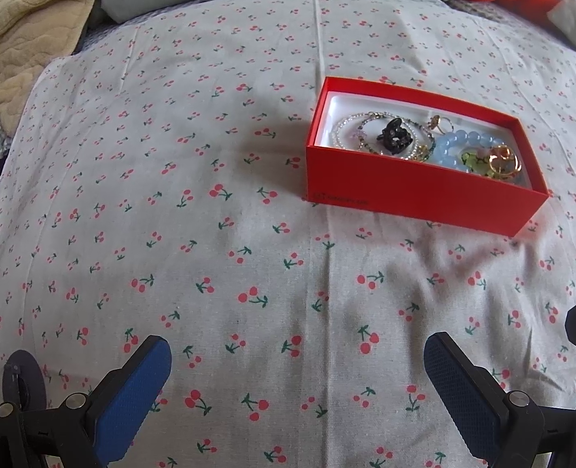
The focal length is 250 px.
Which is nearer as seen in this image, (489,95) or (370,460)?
(370,460)

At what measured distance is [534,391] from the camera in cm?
12.6

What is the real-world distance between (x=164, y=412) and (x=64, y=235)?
0.197m

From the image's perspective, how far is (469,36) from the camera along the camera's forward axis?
0.339m

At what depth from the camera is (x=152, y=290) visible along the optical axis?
194mm

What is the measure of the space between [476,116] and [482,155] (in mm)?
47

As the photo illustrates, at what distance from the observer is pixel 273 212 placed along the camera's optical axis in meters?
0.220

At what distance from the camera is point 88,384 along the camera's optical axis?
16.0 centimetres

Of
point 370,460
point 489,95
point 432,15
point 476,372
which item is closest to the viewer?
point 476,372

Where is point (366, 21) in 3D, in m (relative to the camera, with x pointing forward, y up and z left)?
(0.352, 0.322, -0.114)

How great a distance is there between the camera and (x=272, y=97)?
0.293 meters

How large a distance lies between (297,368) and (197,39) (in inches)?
17.83

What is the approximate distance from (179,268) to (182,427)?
0.357ft

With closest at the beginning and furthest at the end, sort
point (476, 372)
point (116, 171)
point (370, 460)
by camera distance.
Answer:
1. point (476, 372)
2. point (370, 460)
3. point (116, 171)

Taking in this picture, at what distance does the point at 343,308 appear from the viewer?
18.2 centimetres

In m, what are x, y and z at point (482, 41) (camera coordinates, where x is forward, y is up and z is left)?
(0.336, 0.325, -0.317)

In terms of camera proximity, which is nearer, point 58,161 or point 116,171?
point 116,171

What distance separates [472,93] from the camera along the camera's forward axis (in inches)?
11.14

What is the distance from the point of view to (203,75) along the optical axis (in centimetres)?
33.3

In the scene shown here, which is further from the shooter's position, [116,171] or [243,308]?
[116,171]

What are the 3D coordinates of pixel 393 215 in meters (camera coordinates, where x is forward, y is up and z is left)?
(0.214, 0.014, -0.079)

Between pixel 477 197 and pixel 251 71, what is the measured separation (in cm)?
28.9

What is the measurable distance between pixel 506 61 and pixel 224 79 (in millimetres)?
438
